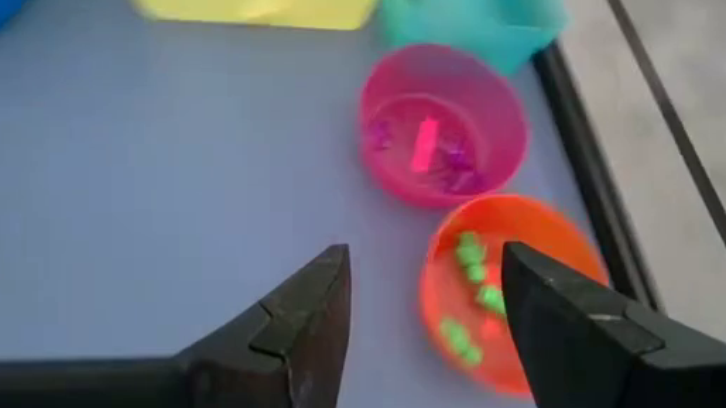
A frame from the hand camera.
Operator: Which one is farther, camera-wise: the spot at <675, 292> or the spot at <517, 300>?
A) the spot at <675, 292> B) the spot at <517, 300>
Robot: A)
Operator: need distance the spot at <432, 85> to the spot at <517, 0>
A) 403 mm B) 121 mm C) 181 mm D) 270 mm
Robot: B)
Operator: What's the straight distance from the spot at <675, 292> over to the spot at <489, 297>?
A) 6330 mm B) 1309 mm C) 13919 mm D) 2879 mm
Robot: B)
